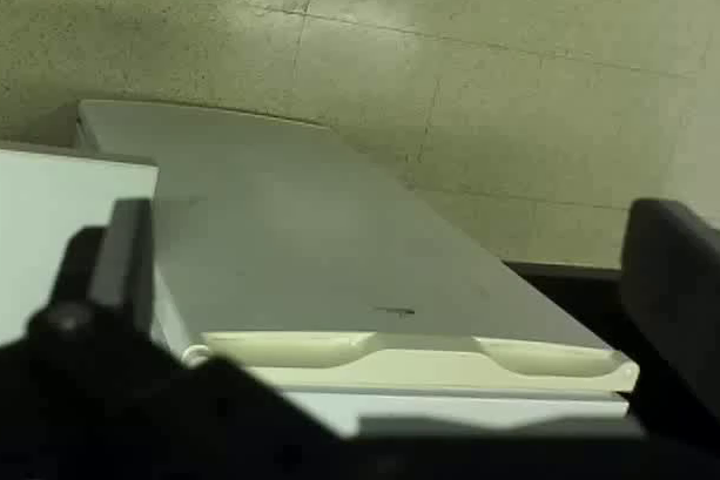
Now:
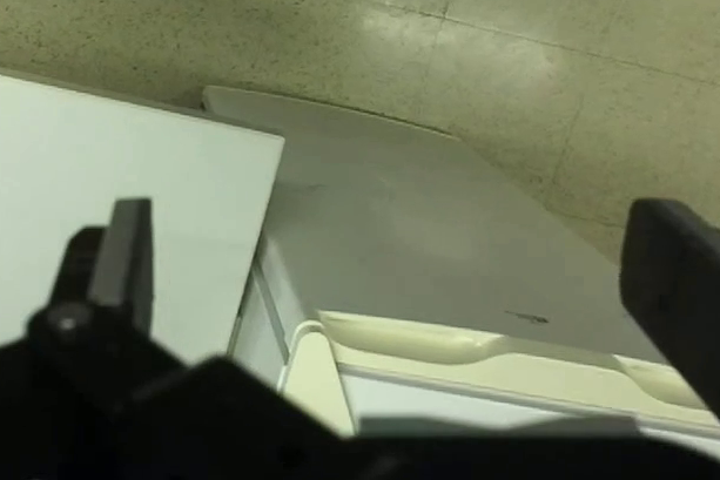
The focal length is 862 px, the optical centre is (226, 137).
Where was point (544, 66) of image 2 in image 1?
[401, 52]
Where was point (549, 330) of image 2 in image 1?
[419, 320]
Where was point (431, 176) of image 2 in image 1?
[306, 173]
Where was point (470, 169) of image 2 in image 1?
[342, 160]
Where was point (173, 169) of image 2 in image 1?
[53, 208]
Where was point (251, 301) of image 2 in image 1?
hidden
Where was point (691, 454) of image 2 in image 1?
on the gripper
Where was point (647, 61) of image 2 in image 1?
[494, 40]
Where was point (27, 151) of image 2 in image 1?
out of view
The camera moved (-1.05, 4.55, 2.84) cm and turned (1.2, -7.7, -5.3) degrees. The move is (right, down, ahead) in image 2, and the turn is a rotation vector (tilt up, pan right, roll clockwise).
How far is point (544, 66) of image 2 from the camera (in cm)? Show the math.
In image 1: (401, 52)
Lens distortion: small
Without the rotation = (401, 52) rotated by (-1.2, 7.7, 5.3) degrees = (532, 90)
Shift in y = 90 - 66 = 24 px
Pixels from centre = 90 - 137 = -47 px
Depth = (focal length × move down - pixels from centre × move ahead) / shift = (862 × 4.55 - (-47) × 2.84) / 24 = (3922.1 - (-133.48)) / 24 = 4055.58 / 24 = 169.0 cm
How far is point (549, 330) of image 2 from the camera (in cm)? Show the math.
In image 1: (419, 320)
Lens distortion: small
Without the rotation = (419, 320) rotated by (-1.2, 7.7, 5.3) degrees = (527, 370)
Shift in y = 370 - 330 = 40 px
Pixels from centre = 370 - 137 = 233 px
Depth = (focal length × move down - pixels from centre × move ahead) / shift = (862 × 4.55 - 233 × 2.84) / 40 = (3922.1 - 661.72) / 40 = 3260.38 / 40 = 81.5 cm
